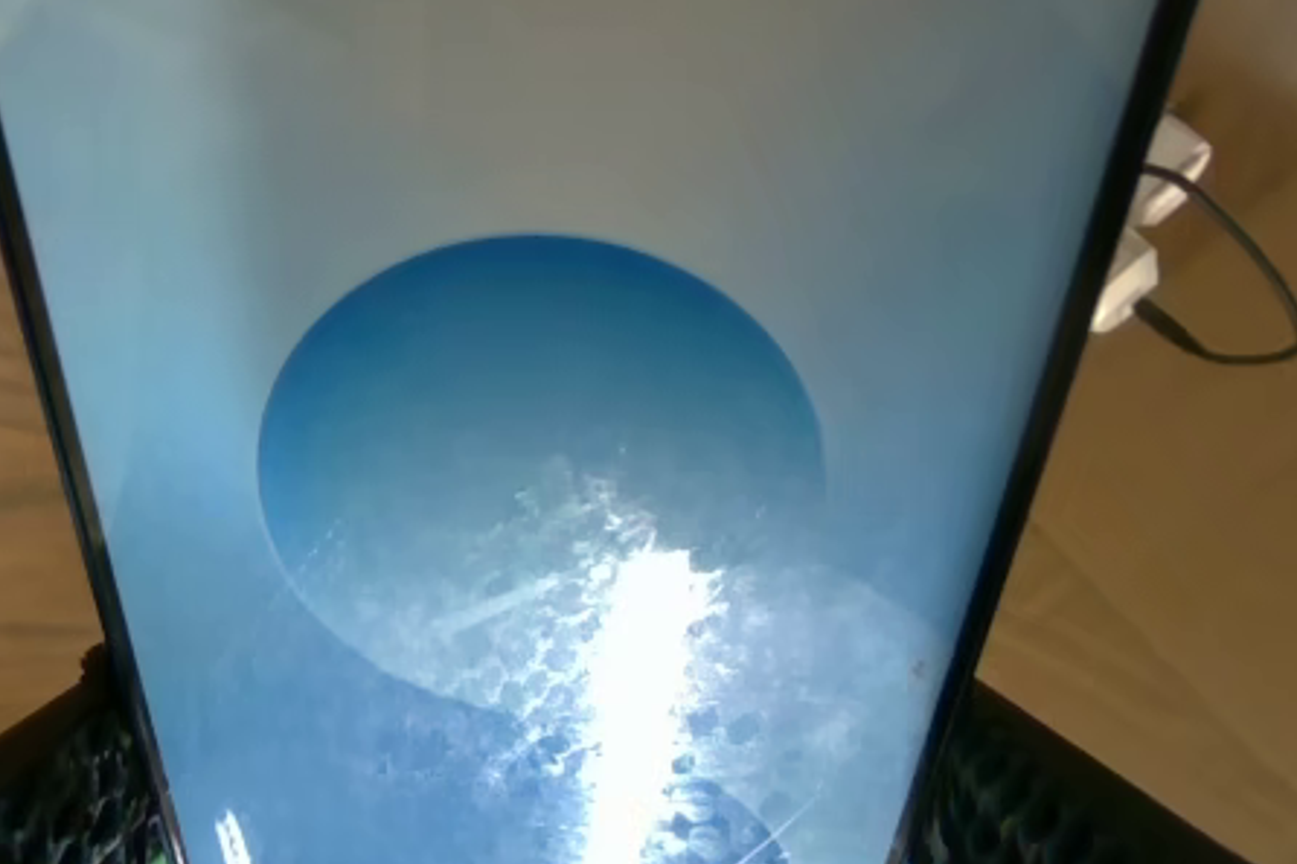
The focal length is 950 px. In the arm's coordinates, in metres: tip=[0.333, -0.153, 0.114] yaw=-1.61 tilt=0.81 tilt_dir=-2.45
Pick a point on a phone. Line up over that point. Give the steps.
Phone: at (556, 187)
Where the gripper would land: (533, 725)
Error right in the image ≈ 0.016 m
Error up in the image ≈ 0.049 m
Image right, in the arm's axes = (cos(yaw), sin(yaw)) = (cos(-1.61), sin(-1.61)) = (-0.039, -0.999)
Image up, in the arm's axes = (-sin(yaw), cos(yaw)) = (0.999, -0.039)
Move = error right × image right + error up × image up = 0.016 × (-0.039, -0.999) + 0.049 × (0.999, -0.039) = (0.048, -0.018) m
Goal = tip + move = (0.333, -0.153) + (0.048, -0.018) = (0.381, -0.171) m
Length of the move = √(0.048² + (-0.018)²) = 0.051 m
Lined up to begin with (within 0.02 m)? 0.051 ≥ 0.02, so no
